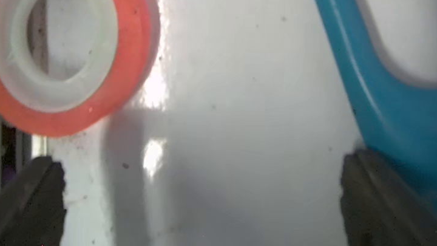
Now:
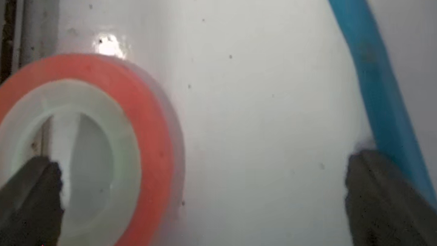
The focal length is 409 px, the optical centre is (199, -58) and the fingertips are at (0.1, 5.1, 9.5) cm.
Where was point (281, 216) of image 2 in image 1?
[246, 63]
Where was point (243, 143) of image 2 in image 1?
[210, 3]
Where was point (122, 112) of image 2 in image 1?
out of view
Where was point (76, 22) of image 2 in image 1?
out of view
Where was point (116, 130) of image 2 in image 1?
out of view
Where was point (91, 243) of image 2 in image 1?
[79, 88]
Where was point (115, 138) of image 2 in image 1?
[95, 4]
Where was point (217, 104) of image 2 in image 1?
out of view
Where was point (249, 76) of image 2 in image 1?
out of view
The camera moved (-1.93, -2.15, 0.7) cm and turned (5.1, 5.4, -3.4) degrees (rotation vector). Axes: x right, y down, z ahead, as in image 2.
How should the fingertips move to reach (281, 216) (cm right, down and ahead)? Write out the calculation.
Same point in image 1: (246, 63)
Lens distortion: small, but non-square pixels can throw off triangulation
Depth ≈ 9.6 cm
Right of the camera ≈ 1.9 cm
Down from the camera ≈ 6.0 cm
Offset = (right, down, depth) - fingertips = (1.9, 6.0, 9.6) - (0.1, 5.1, 9.5) = (1.8, 0.9, 0.1) cm
Is that point where the fingertips would close? yes
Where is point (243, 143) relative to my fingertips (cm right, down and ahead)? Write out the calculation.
Same point in image 1: (210, 3)
Lens distortion: small, but non-square pixels can throw off triangulation
Depth ≈ 10.1 cm
Right of the camera ≈ 1.1 cm
Down from the camera ≈ 4.6 cm
Offset = (right, down, depth) - fingertips = (1.1, 4.6, 10.1) - (0.1, 5.1, 9.5) = (1.0, -0.5, 0.6) cm
Is that point where the fingertips would close? maybe
